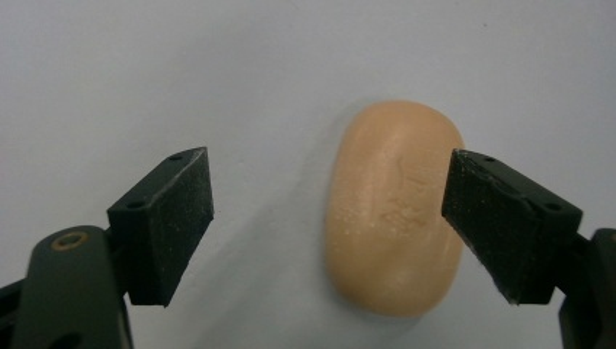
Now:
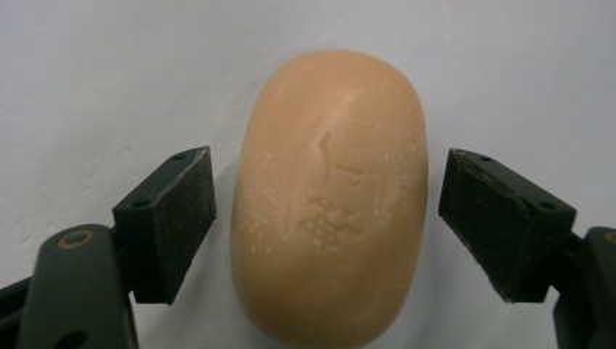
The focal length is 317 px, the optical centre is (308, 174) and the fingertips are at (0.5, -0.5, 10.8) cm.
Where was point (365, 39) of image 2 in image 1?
[418, 94]
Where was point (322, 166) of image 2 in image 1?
[397, 177]
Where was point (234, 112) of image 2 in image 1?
[322, 139]
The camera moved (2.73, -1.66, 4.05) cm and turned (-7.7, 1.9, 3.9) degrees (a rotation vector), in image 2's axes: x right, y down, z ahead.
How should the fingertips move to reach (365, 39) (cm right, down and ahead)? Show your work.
In image 1: (418, 94)
Lens distortion: small
Corrected for the turn = (418, 94) rotated by (7.7, -1.9, -3.9) degrees = (404, 41)
Shift in x = 404 - 365 = 39 px
Pixels from centre = 404 - 308 = 96 px
Depth = (focal length × move right - pixels from centre × move ahead) / shift = (317 × 2.73 - 96 × 4.05) / 39 = (865.41 - 388.8) / 39 = 476.61 / 39 = 12.2 cm
Right of the camera = (x - centre x) × depth / focal length = (365 - 308) × 12.2 / 317 = 2.2 cm
Down from the camera = (y - centre y) × depth / focal length = (39 - 174) × 12.2 / 317 = -5.2 cm
From the fingertips = (right, down, depth) - fingertips = (2.2, -5.2, 12.2) - (0.5, -0.5, 10.8) = (1.7, -4.7, 1.4) cm
Is that point where the fingertips would close? no
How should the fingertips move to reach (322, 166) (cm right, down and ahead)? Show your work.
In image 1: (397, 177)
Lens distortion: small
Corrected for the turn = (397, 177) rotated by (7.7, -1.9, -3.9) degrees = (385, 129)
Shift in x = 385 - 322 = 63 px
Pixels from centre = 385 - 308 = 77 px
Depth = (focal length × move right - pixels from centre × move ahead) / shift = (317 × 2.73 - 77 × 4.05) / 63 = (865.41 - 311.85) / 63 = 553.56 / 63 = 8.8 cm
Right of the camera = (x - centre x) × depth / focal length = (322 - 308) × 8.8 / 317 = 0.4 cm
Down from the camera = (y - centre y) × depth / focal length = (166 - 174) × 8.8 / 317 = -0.2 cm
From the fingertips = (right, down, depth) - fingertips = (0.4, -0.2, 8.8) - (0.5, -0.5, 10.8) = (-0.1, 0.3, -2.0) cm
Is that point where the fingertips would close? yes
